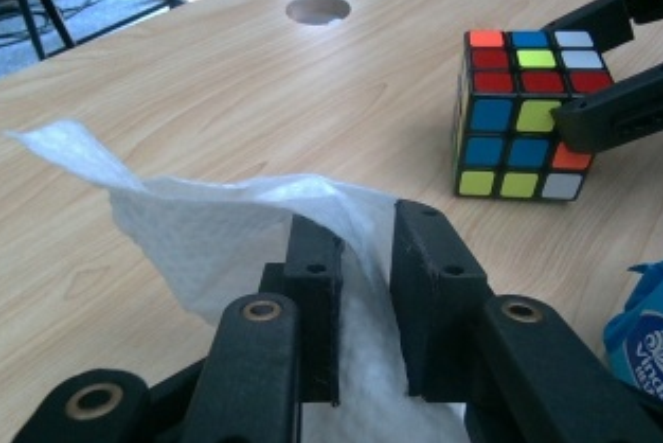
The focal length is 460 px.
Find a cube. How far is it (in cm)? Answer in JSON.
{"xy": [532, 71], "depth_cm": 18.8}
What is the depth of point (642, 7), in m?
0.206
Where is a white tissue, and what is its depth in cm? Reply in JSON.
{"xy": [407, 433], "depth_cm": 7.9}
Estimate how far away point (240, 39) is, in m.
0.325
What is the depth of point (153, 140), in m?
0.257
